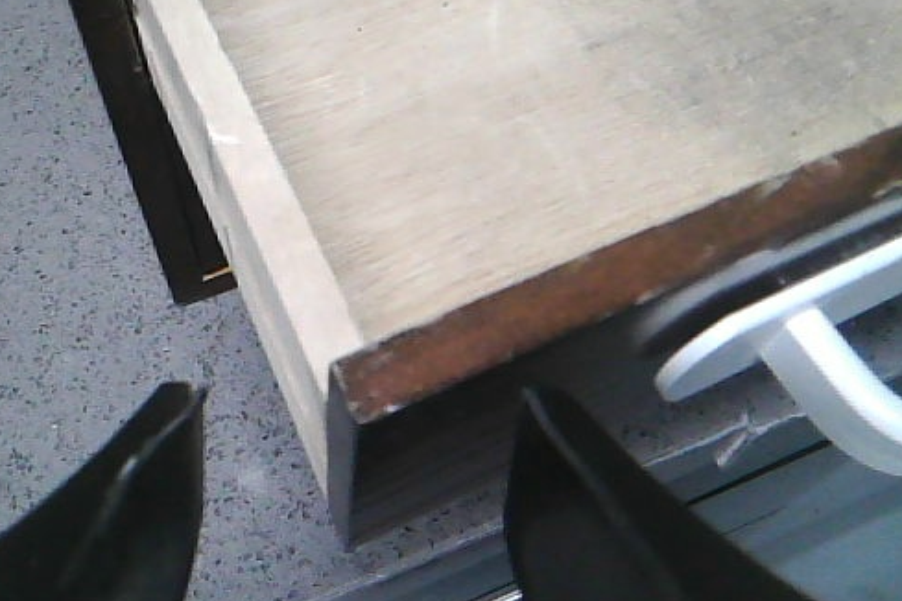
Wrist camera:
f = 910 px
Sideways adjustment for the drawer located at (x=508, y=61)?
41 mm right to line up with the drawer.

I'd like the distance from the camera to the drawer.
Somewhere near 241 mm.

